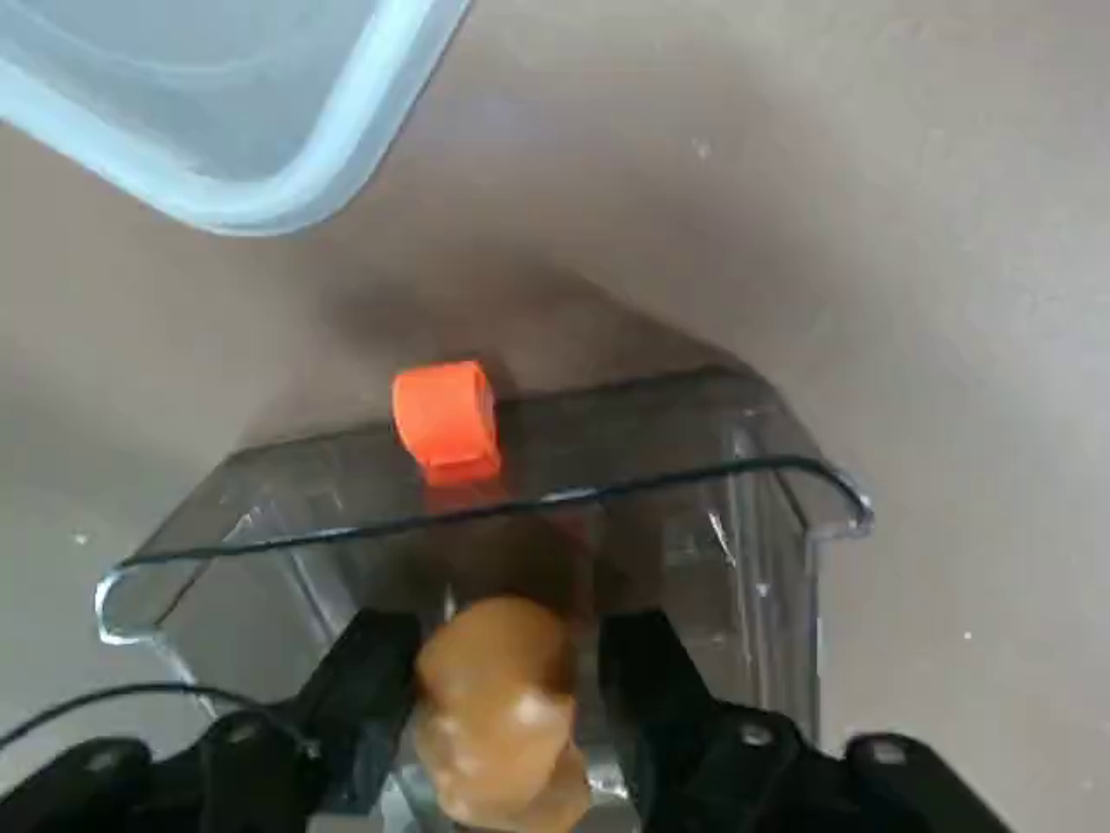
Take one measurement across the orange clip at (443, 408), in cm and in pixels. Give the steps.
Physical size ≈ 2.2 cm
Endpoints: (438, 363), (453, 486)
Size in pixels = √((453 - 438)² + (486 - 363)²) = 124 px
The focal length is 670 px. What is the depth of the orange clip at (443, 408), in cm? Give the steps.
Depth = focal length · physical size / size in pixels = 670 · 2.2 / 124 = 11.9 cm
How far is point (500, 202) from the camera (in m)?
0.122
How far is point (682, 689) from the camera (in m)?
0.110
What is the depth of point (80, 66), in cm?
11.2
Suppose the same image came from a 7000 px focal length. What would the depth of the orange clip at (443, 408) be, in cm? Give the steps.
Depth = focal length · physical size / size in pixels = 7000 · 2.2 / 124 = 124.2 cm
